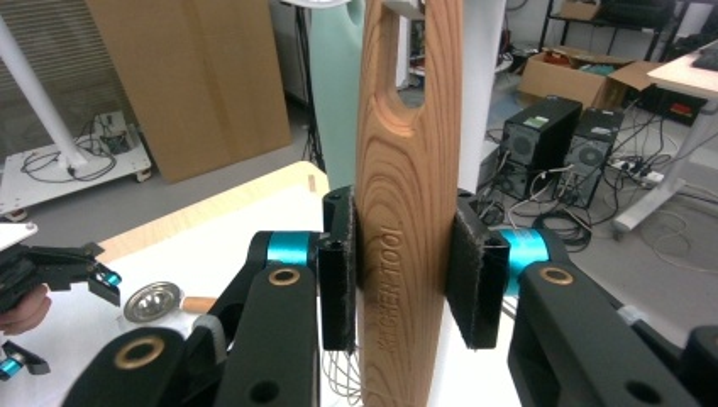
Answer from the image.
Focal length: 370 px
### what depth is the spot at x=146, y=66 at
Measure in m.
1.618 m.

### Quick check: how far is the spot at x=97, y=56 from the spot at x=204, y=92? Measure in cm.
81.8 cm.

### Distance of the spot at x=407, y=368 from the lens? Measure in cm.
10.9 cm.

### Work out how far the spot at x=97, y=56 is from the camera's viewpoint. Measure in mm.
2063 mm.

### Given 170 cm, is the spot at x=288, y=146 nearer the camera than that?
No.

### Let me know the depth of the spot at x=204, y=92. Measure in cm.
179.8 cm.

